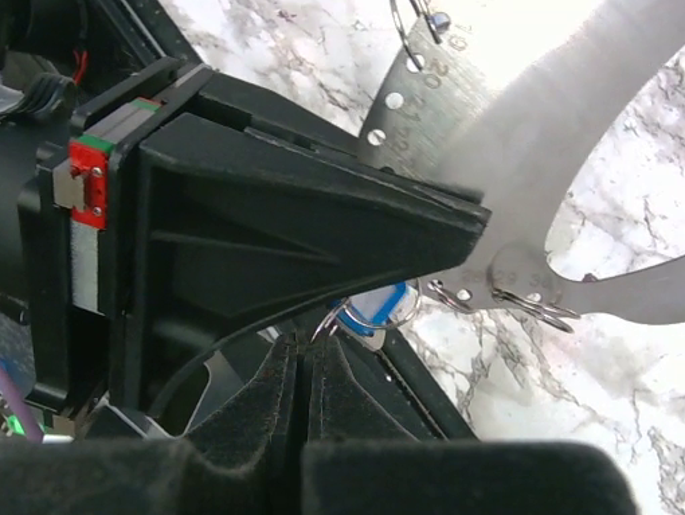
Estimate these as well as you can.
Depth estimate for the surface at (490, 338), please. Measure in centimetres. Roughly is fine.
That's 40 cm.
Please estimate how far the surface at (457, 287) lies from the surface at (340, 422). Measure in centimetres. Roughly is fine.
Roughly 8 cm in a straight line.
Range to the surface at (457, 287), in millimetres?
149 mm or so.
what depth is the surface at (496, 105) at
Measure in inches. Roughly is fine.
Around 5 in.
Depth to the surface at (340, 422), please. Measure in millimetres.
81 mm.
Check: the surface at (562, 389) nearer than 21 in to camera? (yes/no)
yes
